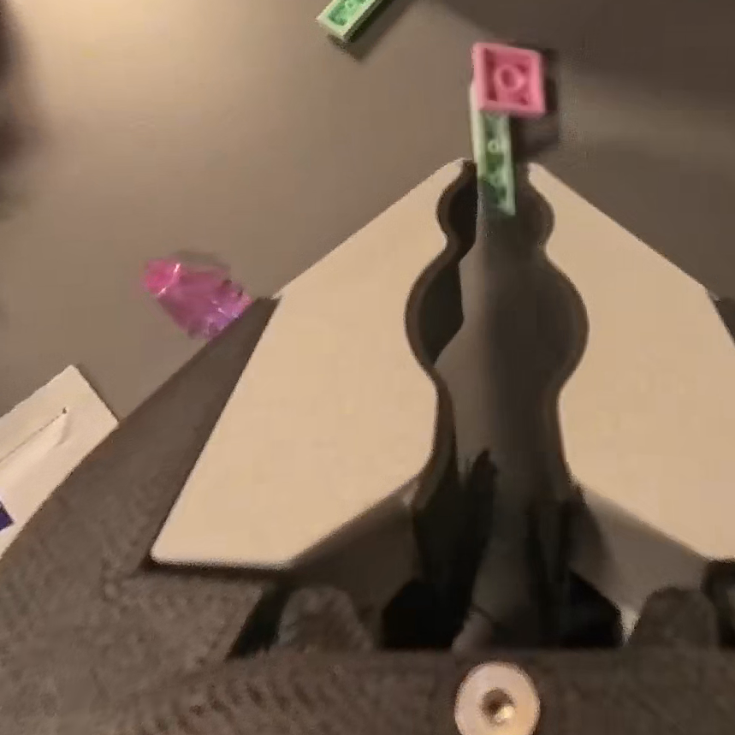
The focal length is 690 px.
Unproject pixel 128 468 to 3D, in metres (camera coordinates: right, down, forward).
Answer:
(-0.023, 0.009, 0.081)

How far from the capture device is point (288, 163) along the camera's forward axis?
0.16 m

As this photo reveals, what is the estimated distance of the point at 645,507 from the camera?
0.223ft

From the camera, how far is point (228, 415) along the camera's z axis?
0.09 metres

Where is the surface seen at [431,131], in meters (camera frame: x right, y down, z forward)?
(0.016, -0.057, 0.156)

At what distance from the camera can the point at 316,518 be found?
2.89 inches

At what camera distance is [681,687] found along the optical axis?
0.174 ft

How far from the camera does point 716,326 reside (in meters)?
0.08

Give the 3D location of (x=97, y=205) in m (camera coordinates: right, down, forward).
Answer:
(-0.058, -0.039, 0.166)

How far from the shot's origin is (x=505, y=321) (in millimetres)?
149

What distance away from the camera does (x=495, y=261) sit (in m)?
0.15

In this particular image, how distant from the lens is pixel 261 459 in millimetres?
80
